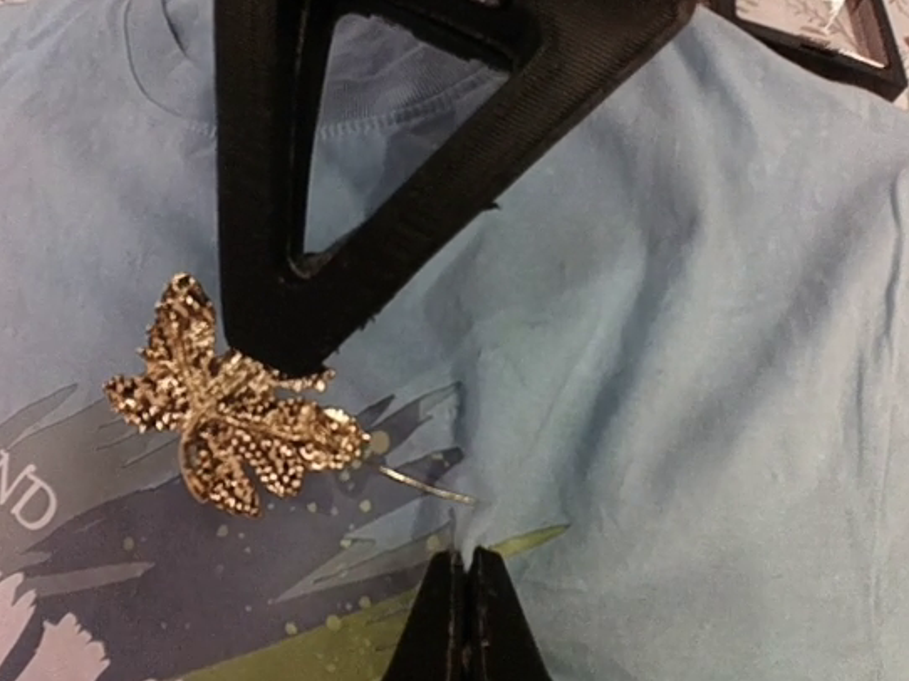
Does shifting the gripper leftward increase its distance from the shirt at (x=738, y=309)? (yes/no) Yes.
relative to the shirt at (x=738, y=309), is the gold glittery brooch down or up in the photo down
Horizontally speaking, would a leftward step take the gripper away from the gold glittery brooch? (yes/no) No.
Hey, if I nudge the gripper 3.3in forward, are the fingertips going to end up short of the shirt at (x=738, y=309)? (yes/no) No.
